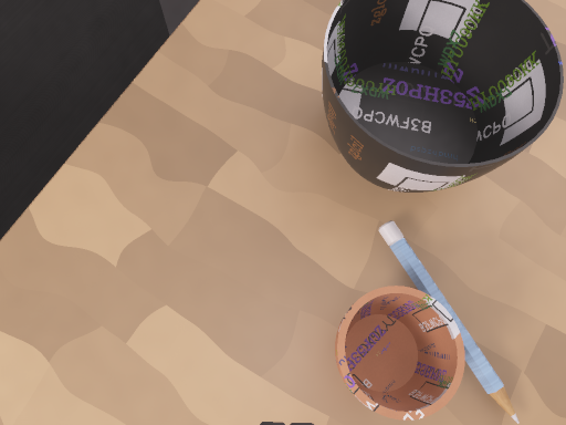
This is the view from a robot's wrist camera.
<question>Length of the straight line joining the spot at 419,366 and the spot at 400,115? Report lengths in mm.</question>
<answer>~148 mm</answer>
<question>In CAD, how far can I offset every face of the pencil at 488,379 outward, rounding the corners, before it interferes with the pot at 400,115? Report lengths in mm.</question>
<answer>~18 mm</answer>
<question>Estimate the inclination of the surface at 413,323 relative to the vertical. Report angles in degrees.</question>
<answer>~14°</answer>
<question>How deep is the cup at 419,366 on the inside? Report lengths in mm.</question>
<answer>~38 mm</answer>
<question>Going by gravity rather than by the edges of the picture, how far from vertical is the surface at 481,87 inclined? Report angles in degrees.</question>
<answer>~17°</answer>
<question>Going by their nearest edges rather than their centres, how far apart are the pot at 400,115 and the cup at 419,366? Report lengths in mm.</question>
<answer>~52 mm</answer>
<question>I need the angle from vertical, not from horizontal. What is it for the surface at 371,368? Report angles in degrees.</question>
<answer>~90°</answer>
